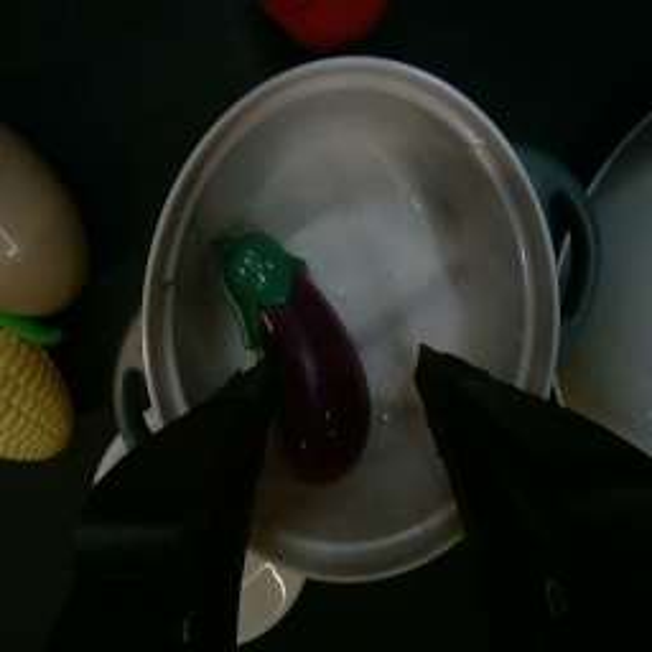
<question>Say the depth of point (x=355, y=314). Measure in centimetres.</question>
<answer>~16.1 cm.</answer>
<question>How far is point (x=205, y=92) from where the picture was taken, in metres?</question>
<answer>~0.145 m.</answer>
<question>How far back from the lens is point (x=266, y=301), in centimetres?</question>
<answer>~13.0 cm.</answer>
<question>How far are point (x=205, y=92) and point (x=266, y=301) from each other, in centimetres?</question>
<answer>~6.5 cm.</answer>
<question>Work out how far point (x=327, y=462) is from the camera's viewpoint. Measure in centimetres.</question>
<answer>~13.6 cm.</answer>
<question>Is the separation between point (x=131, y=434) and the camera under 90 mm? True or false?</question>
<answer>False.</answer>
